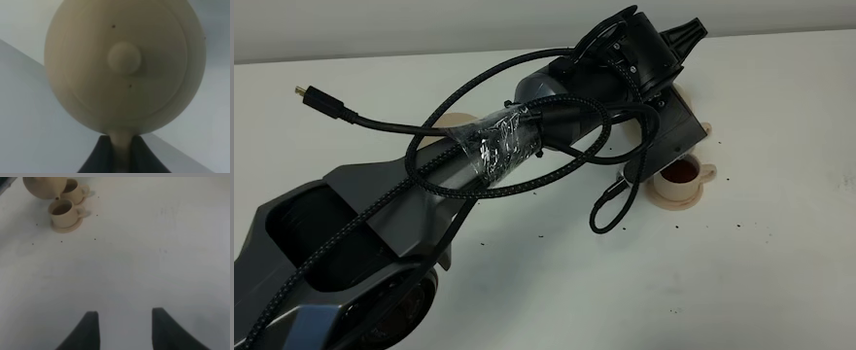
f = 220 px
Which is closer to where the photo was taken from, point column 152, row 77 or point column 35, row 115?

point column 152, row 77

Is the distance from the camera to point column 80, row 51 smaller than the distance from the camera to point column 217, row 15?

yes

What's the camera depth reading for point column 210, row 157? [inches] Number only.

12.5

